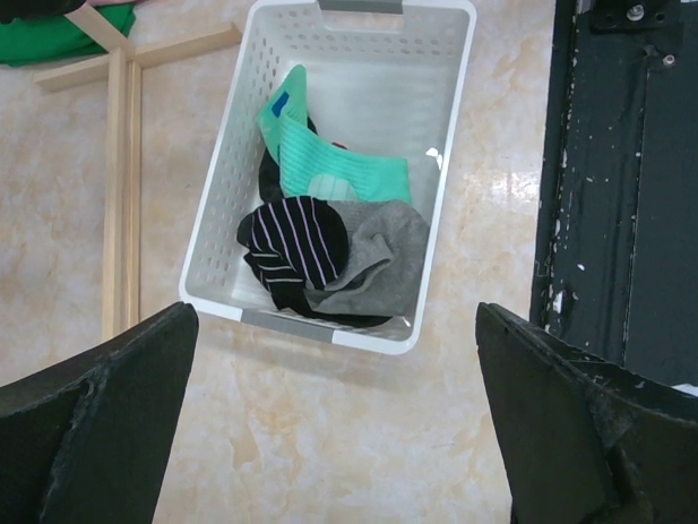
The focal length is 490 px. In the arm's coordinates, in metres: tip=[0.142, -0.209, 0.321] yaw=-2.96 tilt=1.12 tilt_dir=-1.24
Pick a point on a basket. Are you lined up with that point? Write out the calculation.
Basket: pixel (220, 196)
Spot straight below the gripper: (436, 349)
Offset right in the image ≈ -0.184 m
Offset up in the image ≈ 0.138 m
Image right, in the arm's axes = (cos(yaw), sin(yaw)) = (cos(-2.96), sin(-2.96)) = (-0.984, -0.181)
Image up, in the arm's axes = (-sin(yaw), cos(yaw)) = (0.181, -0.984)
Move = offset right × image right + offset up × image up = -0.184 × (-0.984, -0.181) + 0.138 × (0.181, -0.984) = (0.206, -0.102) m
Goal = tip + move = (0.142, -0.209) + (0.206, -0.102) = (0.348, -0.311) m
Length of the move = √(0.206² + (-0.102)²) = 0.230 m
Lined up (within 0.02 m)? 0.230 ≥ 0.02, so no
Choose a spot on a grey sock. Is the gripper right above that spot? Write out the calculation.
Grey sock: pixel (378, 252)
Spot straight below the gripper: (436, 349)
Offset right in the image ≈ -0.034 m
Offset up in the image ≈ 0.072 m
Image right, in the arm's axes = (cos(yaw), sin(yaw)) = (cos(-2.96), sin(-2.96)) = (-0.984, -0.181)
Image up, in the arm's axes = (-sin(yaw), cos(yaw)) = (0.181, -0.984)
Move = offset right × image right + offset up × image up = -0.034 × (-0.984, -0.181) + 0.072 × (0.181, -0.984) = (0.046, -0.065) m
Goal = tip + move = (0.142, -0.209) + (0.046, -0.065) = (0.188, -0.274) m
Length of the move = √(0.046² + (-0.065)²) = 0.080 m
Lined up (within 0.02 m)? 0.080 ≥ 0.02, so no
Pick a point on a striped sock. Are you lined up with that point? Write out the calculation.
Striped sock: pixel (292, 241)
Spot straight below the gripper: (436, 349)
Offset right in the image ≈ -0.107 m
Offset up in the image ≈ 0.087 m
Image right, in the arm's axes = (cos(yaw), sin(yaw)) = (cos(-2.96), sin(-2.96)) = (-0.984, -0.181)
Image up, in the arm's axes = (-sin(yaw), cos(yaw)) = (0.181, -0.984)
Move = offset right × image right + offset up × image up = -0.107 × (-0.984, -0.181) + 0.087 × (0.181, -0.984) = (0.121, -0.066) m
Goal = tip + move = (0.142, -0.209) + (0.121, -0.066) = (0.263, -0.275) m
Length of the move = √(0.121² + (-0.066)²) = 0.138 m
Lined up (within 0.02 m)? 0.138 ≥ 0.02, so no
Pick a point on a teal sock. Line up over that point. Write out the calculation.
Teal sock: pixel (333, 169)
Spot straight below the gripper: (436, 349)
Offset right in the image ≈ -0.080 m
Offset up in the image ≈ 0.160 m
Image right, in the arm's axes = (cos(yaw), sin(yaw)) = (cos(-2.96), sin(-2.96)) = (-0.984, -0.181)
Image up, in the arm's axes = (-sin(yaw), cos(yaw)) = (0.181, -0.984)
Move = offset right × image right + offset up × image up = -0.080 × (-0.984, -0.181) + 0.160 × (0.181, -0.984) = (0.108, -0.143) m
Goal = tip + move = (0.142, -0.209) + (0.108, -0.143) = (0.250, -0.352) m
Length of the move = √(0.108² + (-0.143)²) = 0.179 m
Already lined up (within 0.02 m)? 0.179 ≥ 0.02, so no
